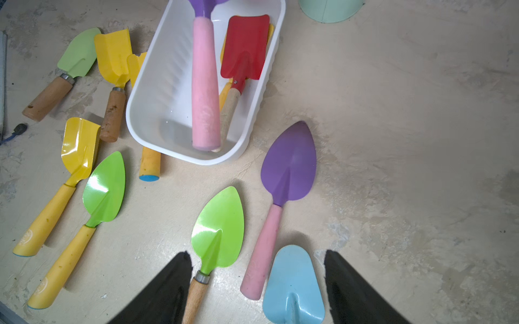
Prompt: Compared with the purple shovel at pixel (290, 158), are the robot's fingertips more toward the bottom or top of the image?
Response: Bottom.

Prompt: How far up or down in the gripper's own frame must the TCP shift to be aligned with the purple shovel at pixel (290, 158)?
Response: 1.0 in down.

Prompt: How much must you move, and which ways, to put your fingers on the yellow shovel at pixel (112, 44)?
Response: 10.1 in to the left, then 4.5 in up, then 12.2 in forward.

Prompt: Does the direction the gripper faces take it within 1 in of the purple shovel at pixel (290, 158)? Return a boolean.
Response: False

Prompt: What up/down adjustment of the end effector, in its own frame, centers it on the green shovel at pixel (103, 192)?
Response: 3.3 in down.

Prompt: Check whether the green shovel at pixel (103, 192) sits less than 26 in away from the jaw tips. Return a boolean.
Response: True

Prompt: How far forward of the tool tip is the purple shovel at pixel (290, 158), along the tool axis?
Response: 6.7 in.

